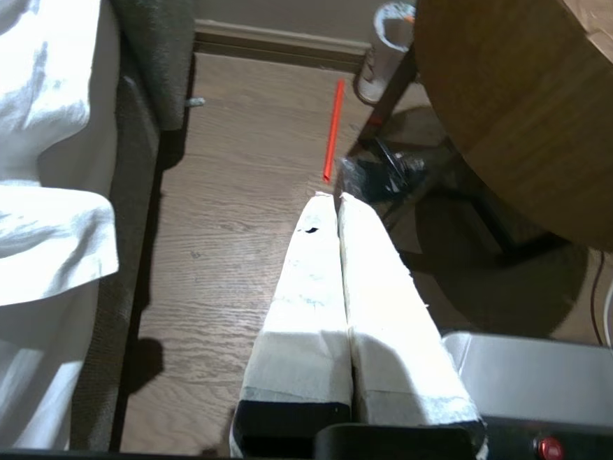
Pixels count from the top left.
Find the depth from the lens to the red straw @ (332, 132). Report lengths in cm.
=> It's about 93.4 centimetres away.
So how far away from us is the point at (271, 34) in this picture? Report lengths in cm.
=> Looks like 89.2 centimetres.
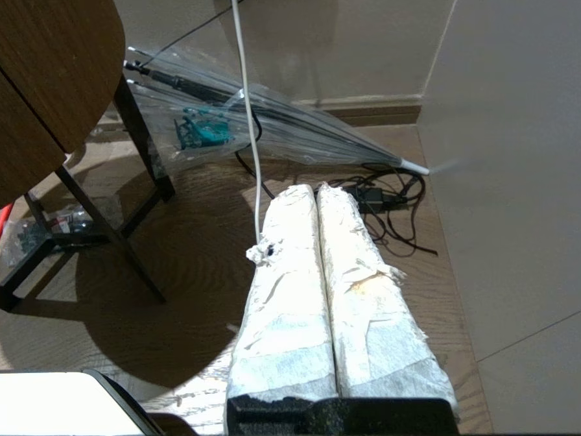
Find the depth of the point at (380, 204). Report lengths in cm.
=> It's about 82.4 centimetres away.
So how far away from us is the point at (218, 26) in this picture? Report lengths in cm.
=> Looks like 71.8 centimetres.
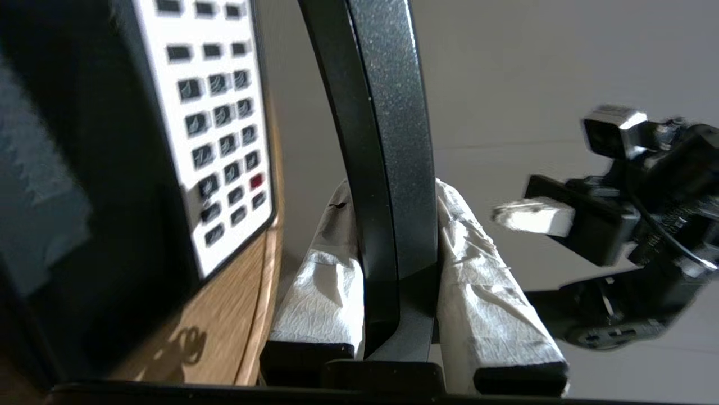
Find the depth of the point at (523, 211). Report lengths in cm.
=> It's about 30.5 centimetres away.
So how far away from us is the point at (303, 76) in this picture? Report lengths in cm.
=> Looks like 72.8 centimetres.
